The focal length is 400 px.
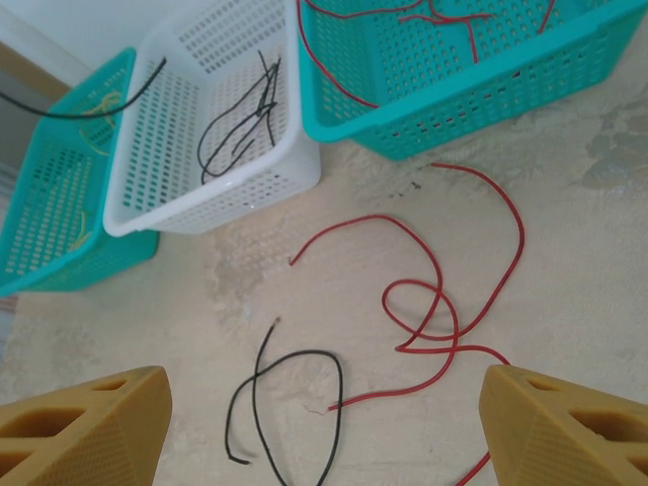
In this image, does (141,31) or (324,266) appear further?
(141,31)

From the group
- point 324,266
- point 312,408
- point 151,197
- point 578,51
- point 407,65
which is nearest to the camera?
point 578,51

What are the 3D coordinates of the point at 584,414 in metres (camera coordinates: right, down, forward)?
(0.047, 0.031, 0.071)

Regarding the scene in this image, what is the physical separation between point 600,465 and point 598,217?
0.28 meters

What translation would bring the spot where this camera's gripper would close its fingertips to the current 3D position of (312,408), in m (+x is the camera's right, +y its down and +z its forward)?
(-0.009, 0.113, 0.253)

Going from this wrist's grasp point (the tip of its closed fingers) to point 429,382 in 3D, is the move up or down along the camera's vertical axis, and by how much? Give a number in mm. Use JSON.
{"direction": "down", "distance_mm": 74}

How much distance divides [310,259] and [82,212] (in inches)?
19.50

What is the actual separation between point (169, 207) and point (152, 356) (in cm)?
20.3

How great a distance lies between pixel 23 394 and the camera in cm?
59.6

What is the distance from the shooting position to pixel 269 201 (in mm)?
444

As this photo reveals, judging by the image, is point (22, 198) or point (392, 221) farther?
point (22, 198)

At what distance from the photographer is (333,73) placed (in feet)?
1.24

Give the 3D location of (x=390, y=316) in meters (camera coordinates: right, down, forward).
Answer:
(0.058, 0.064, 0.339)

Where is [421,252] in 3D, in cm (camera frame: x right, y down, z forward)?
(8.7, 1.0, 34.7)

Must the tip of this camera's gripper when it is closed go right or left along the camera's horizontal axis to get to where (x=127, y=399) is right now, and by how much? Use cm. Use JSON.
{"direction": "left", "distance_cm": 3.8}

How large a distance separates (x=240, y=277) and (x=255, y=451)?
6.96 inches

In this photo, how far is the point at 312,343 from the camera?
0.37 m

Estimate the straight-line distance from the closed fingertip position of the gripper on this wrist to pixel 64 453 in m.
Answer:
0.05

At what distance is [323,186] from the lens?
0.43 meters

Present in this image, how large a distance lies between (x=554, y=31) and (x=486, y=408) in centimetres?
24.3

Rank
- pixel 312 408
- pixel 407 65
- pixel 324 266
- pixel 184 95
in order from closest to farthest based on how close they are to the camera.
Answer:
pixel 312 408
pixel 324 266
pixel 407 65
pixel 184 95

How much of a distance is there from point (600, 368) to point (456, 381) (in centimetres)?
9.2

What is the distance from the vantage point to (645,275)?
0.26m

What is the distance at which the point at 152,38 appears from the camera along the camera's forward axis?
57.3 cm

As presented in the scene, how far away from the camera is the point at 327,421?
1.101 feet

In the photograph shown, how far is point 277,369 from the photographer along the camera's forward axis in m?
0.38
